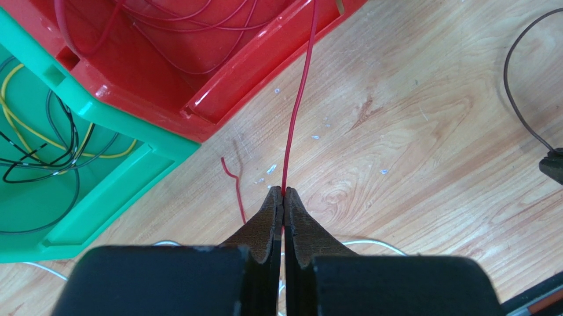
Give an estimate of the distance between the surface at (133, 110) and the surface at (536, 131). (in cm)
Answer:
24.7
Give me the range from the camera to the surface at (213, 182). (in cm)
Answer:
20.5
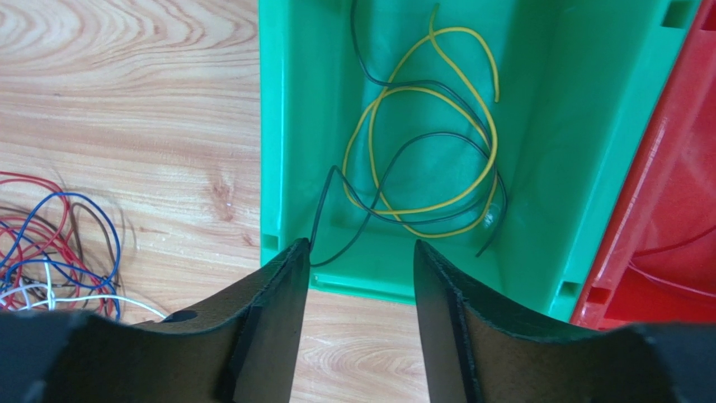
Give an estimate of the distance between the surface at (444, 309) and the surface at (564, 374). (in cm)
Answer:
4.7
Give me the range from the camera to the surface at (444, 309). (in cm)
Answer:
9.0
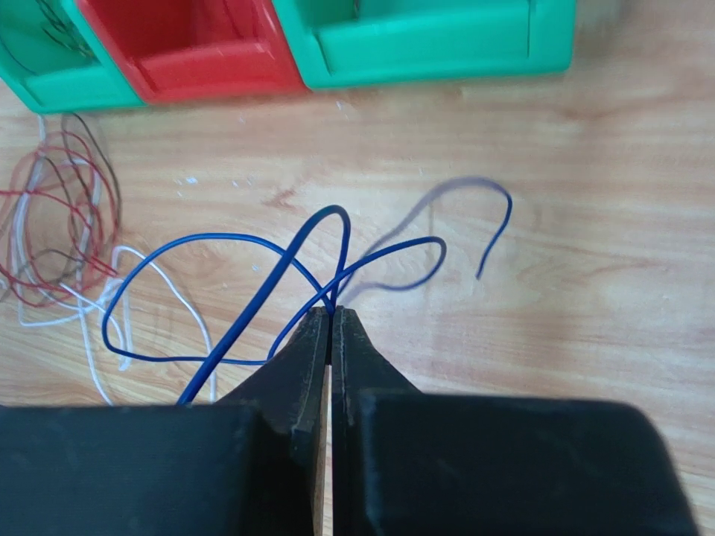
Give an estimate of the distance between the surface at (555, 203) and the surface at (202, 96). (in cm)
Answer:
20.1
Give me the range from the camera to the surface at (555, 203). (in cm)
Answer:
21.9
